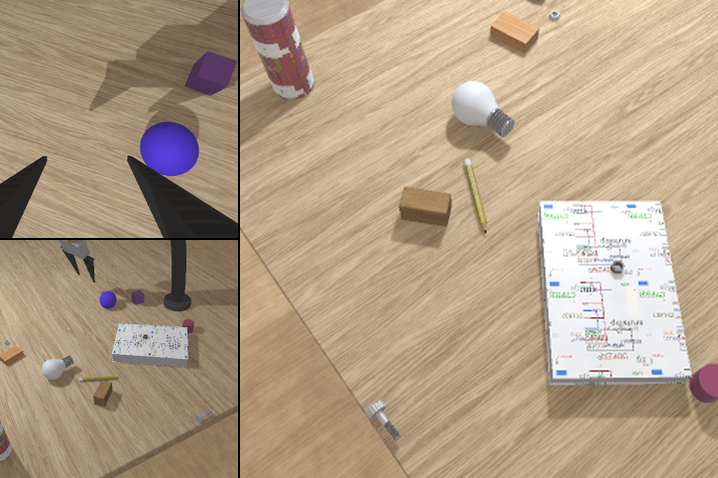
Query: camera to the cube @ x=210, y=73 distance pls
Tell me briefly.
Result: 22.6 centimetres.
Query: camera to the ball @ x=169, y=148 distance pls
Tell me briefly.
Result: 18.3 centimetres.
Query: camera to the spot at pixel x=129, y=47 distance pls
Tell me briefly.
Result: 25.7 centimetres.
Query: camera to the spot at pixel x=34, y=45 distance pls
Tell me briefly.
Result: 24.5 centimetres.
